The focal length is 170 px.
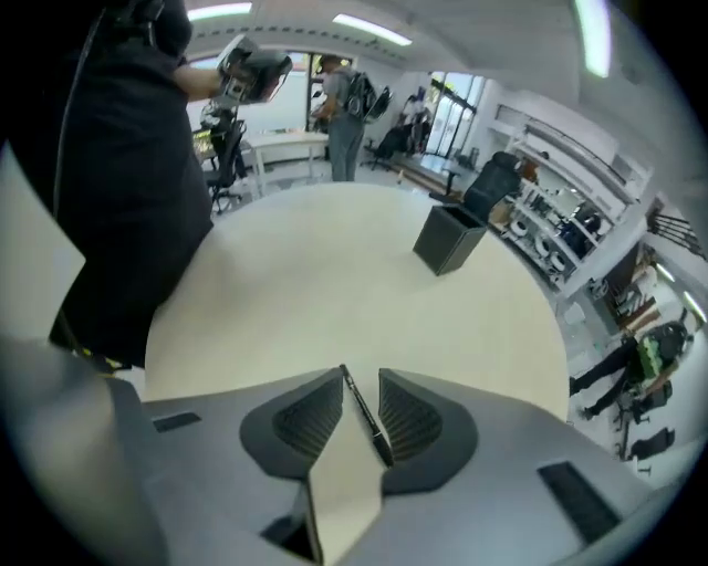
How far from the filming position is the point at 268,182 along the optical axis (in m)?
2.309

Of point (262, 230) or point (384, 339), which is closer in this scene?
point (384, 339)

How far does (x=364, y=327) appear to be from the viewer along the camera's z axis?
0.230m

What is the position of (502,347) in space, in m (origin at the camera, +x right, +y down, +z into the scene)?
(0.269, 0.114, 0.240)

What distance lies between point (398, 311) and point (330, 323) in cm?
10.7

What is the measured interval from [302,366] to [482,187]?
197.5 cm

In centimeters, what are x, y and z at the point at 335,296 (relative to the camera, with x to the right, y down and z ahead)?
(-3.2, 1.7, 25.5)

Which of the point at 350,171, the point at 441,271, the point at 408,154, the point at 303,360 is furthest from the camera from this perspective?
the point at 408,154

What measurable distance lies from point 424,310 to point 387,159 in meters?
4.494

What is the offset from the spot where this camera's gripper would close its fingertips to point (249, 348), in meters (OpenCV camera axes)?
(-0.129, 0.027, 0.077)

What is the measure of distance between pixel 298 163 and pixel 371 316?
4.056m

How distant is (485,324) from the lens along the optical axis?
0.866 ft

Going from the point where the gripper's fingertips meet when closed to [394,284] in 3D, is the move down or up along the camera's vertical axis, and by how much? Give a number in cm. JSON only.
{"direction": "up", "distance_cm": 5.5}

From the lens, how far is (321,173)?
2.681 m

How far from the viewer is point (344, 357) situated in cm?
20.0

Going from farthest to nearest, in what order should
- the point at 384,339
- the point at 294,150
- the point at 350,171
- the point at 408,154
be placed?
the point at 408,154, the point at 294,150, the point at 350,171, the point at 384,339

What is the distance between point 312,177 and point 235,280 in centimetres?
296.4

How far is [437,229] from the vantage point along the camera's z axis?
0.287m

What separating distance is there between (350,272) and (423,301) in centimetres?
13.5

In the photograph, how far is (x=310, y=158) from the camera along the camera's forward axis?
2225mm

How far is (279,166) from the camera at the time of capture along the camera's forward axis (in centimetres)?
283.0

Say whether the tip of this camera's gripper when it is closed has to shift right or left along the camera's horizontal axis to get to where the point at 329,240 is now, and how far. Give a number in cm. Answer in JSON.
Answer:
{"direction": "left", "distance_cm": 5.0}

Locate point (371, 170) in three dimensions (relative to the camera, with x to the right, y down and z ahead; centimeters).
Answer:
(31.1, -244.1, 313.2)

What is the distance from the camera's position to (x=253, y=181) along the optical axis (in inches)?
91.84

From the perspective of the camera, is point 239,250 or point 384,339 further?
point 239,250

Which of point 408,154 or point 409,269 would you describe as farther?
point 408,154

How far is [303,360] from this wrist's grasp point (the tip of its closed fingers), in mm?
107
